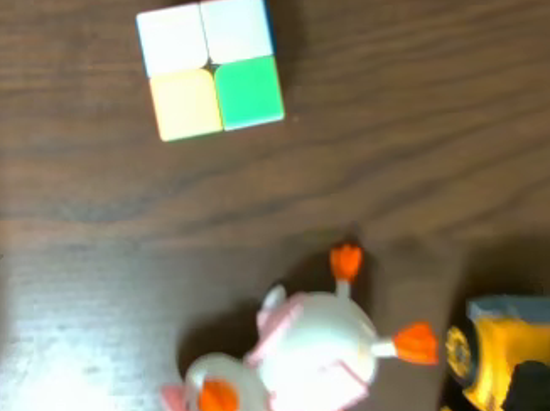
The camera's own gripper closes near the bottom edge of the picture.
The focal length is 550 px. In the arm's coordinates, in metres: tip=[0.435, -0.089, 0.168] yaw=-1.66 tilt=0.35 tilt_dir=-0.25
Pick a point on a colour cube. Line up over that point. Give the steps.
Colour cube: at (206, 39)
Spot straight below the gripper: (225, 237)
Gap right in the image ~ -0.009 m
Gap up in the image ~ 0.086 m
Image right, in the arm's axes = (cos(yaw), sin(yaw)) = (cos(-1.66), sin(-1.66)) = (-0.089, -0.996)
Image up, in the arm's axes = (-sin(yaw), cos(yaw)) = (0.996, -0.089)
Move = gap right * image right + gap up * image up = -0.009 * (-0.089, -0.996) + 0.086 * (0.996, -0.089) = (0.086, 0.001) m
Target = tip + move = (0.435, -0.089) + (0.086, 0.001) = (0.521, -0.088) m
Distance to move = sqrt(0.086**2 + 0.001**2) = 0.086 m
Lined up before the move (within 0.02 m)? 0.086 >= 0.02, so no
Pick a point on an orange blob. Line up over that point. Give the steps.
Orange blob: at (218, 400)
Spot straight below the gripper: (225, 237)
Gap right in the image ~ -0.003 m
Gap up in the image ~ -0.063 m
Image right, in the arm's axes = (cos(yaw), sin(yaw)) = (cos(-1.66), sin(-1.66)) = (-0.089, -0.996)
Image up, in the arm's axes = (-sin(yaw), cos(yaw)) = (0.996, -0.089)
Move = gap right * image right + gap up * image up = -0.003 * (-0.089, -0.996) + (-0.063) * (0.996, -0.089) = (-0.062, 0.009) m
Target = tip + move = (0.435, -0.089) + (-0.062, 0.009) = (0.373, -0.080) m
Distance to move = sqrt((-0.062)**2 + 0.009**2) = 0.063 m
Lined up before the move (within 0.02 m)? 0.063 >= 0.02, so no
